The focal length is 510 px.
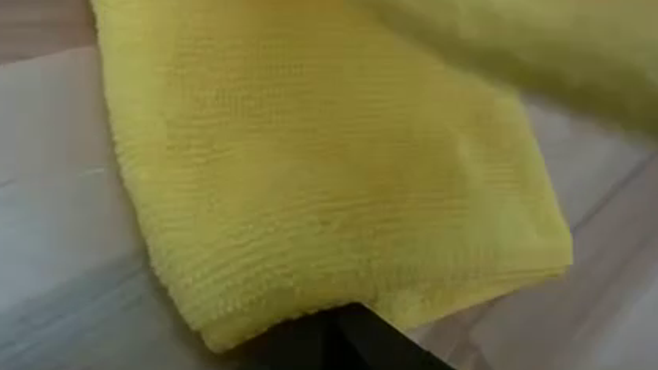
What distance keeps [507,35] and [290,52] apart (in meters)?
0.05

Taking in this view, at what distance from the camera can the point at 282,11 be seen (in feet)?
0.36

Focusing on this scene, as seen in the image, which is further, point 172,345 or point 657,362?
point 657,362

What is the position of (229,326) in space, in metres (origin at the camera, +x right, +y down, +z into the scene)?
(-0.017, 0.024, 0.085)

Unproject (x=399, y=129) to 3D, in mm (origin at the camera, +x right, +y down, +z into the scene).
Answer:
(15, -12, 114)

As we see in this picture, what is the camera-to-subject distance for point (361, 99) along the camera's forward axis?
112 mm

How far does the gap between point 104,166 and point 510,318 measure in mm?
101

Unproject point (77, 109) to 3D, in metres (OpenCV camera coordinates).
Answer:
(-0.046, -0.014, 0.089)

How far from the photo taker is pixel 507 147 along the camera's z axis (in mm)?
127

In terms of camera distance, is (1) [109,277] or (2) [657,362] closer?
(1) [109,277]

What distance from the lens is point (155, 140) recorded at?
0.09 m

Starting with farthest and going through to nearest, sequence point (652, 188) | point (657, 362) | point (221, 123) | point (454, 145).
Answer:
point (652, 188), point (657, 362), point (454, 145), point (221, 123)

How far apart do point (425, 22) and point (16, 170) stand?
8.8cm

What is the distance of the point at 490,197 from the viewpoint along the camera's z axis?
0.393ft

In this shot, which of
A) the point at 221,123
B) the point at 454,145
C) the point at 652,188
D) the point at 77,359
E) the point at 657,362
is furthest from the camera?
the point at 652,188

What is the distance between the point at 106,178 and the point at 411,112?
6.6cm

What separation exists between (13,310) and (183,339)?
2.8 cm

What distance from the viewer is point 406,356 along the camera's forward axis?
73mm

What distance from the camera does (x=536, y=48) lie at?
121 mm

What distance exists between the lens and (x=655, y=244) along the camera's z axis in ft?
0.58

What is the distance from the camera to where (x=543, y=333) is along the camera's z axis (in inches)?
5.31

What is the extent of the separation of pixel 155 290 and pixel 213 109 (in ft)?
0.12
